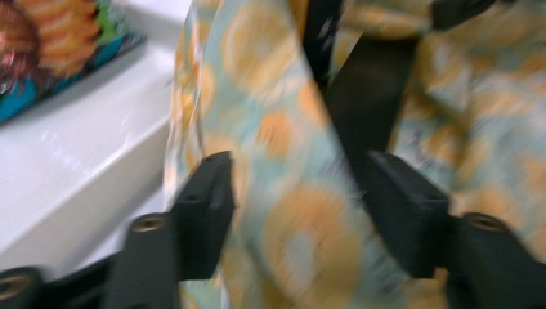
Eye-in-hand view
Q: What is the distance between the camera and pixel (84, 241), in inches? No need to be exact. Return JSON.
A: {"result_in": 6}
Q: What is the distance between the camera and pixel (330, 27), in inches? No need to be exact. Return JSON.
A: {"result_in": 8}
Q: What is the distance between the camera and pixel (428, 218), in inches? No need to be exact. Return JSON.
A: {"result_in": 3}
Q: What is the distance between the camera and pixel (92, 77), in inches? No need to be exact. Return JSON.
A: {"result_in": 11}
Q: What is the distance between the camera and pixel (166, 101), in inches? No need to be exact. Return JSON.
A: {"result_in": 10}
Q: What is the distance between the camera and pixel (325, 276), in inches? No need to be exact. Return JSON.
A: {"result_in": 4}
